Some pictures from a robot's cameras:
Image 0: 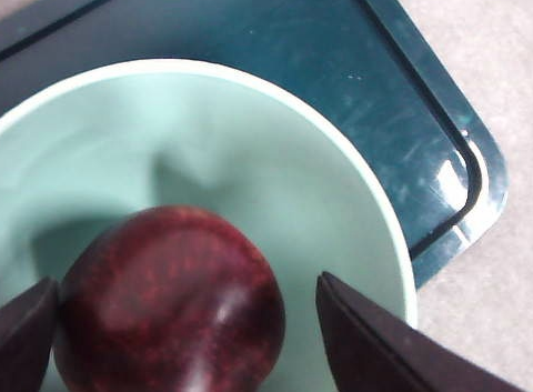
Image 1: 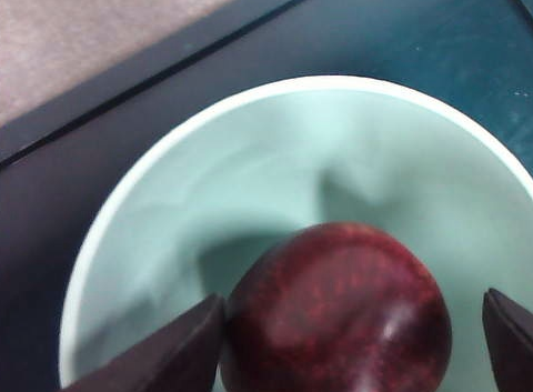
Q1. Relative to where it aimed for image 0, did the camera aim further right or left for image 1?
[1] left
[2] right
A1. 1

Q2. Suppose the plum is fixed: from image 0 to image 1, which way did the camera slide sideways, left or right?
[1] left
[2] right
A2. 1

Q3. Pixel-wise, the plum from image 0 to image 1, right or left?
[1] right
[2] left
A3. 1

